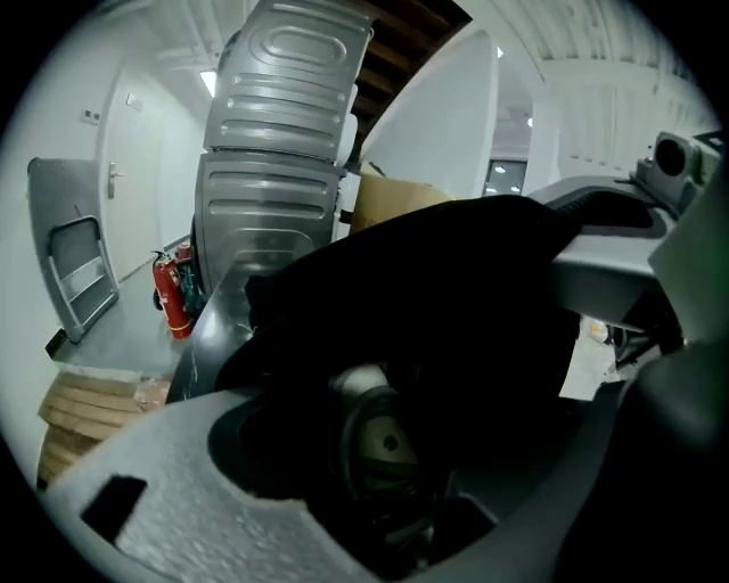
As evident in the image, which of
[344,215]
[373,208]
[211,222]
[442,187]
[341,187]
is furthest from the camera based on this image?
[344,215]

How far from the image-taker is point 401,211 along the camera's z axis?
22.65 inches

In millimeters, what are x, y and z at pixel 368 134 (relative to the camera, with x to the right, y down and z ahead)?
(55, -1829, 1612)

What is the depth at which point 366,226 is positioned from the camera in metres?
0.779

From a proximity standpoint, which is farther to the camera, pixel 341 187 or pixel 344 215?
pixel 344 215

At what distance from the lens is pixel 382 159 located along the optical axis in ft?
5.102

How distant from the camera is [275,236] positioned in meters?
0.584

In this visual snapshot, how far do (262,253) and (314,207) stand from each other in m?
0.264

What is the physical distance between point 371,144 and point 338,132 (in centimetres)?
169.7

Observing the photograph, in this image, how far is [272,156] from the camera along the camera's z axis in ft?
1.465

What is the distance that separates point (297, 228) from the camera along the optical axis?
2.001 feet

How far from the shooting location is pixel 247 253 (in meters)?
0.564

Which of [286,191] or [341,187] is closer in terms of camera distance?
[286,191]

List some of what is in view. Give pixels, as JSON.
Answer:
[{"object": "black bag", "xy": [455, 296]}, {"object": "hair dryer", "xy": [382, 438]}]

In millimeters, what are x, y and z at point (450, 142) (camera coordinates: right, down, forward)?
(600, -1021, 895)

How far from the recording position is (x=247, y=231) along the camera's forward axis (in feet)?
1.738

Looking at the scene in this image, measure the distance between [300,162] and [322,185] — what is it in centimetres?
11.6

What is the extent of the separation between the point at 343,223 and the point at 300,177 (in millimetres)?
784
